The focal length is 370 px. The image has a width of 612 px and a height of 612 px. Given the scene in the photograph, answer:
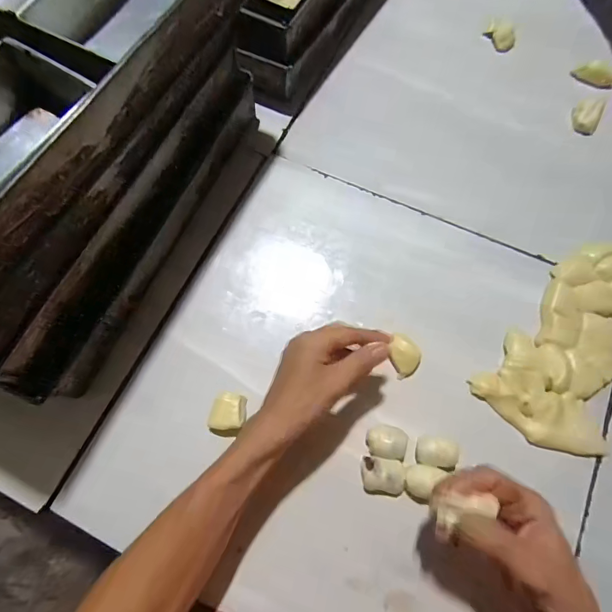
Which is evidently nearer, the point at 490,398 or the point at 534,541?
the point at 534,541

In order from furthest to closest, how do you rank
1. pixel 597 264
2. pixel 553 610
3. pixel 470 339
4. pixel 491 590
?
pixel 470 339
pixel 597 264
pixel 491 590
pixel 553 610

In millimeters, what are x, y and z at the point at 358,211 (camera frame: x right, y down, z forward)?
(69, -123, 479)

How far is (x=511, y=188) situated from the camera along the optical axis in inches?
20.47

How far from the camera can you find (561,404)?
0.394 m

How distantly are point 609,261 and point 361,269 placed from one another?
292 millimetres

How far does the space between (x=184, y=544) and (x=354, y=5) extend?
0.719m

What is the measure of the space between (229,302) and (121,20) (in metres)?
0.302

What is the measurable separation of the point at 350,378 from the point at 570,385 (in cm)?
25.5

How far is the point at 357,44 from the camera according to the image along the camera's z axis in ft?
1.895

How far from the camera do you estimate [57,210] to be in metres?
0.295

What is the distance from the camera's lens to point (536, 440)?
1.273 ft

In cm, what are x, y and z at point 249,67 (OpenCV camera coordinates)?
(-7.2, -30.6, 47.2)

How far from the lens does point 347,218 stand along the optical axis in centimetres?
47.7

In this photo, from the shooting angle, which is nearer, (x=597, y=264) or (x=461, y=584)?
(x=461, y=584)

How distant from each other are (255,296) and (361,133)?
0.311 metres

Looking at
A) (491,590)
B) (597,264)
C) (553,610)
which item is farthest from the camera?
(597,264)

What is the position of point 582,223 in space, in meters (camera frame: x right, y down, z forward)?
(0.360, -0.108, 0.479)

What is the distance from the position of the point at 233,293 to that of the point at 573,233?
43.9 centimetres

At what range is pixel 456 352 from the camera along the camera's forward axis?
524 mm

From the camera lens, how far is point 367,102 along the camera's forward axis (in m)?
0.565

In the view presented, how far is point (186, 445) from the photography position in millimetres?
392
